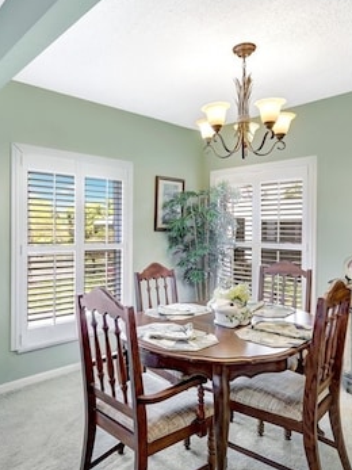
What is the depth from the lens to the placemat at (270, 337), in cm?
190.9
